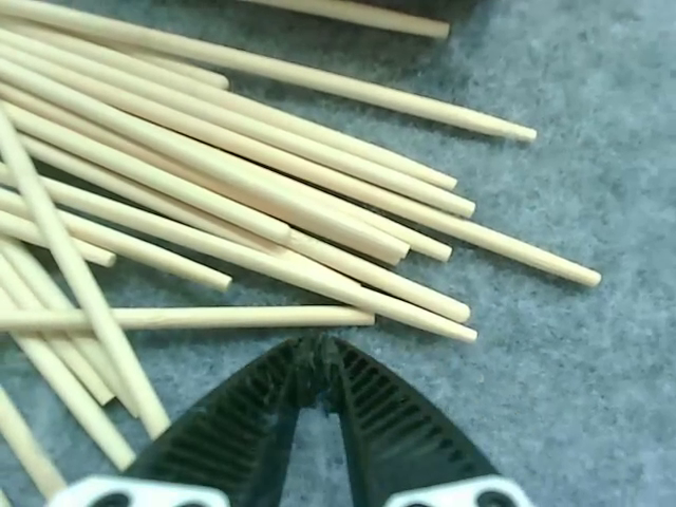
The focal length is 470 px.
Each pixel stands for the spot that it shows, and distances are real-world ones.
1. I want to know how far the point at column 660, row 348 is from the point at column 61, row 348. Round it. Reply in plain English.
Looks like 7 inches.
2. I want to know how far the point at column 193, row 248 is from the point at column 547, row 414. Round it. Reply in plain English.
Looks like 4 inches.
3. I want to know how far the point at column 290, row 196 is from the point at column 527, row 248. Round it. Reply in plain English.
Looks like 3 inches.
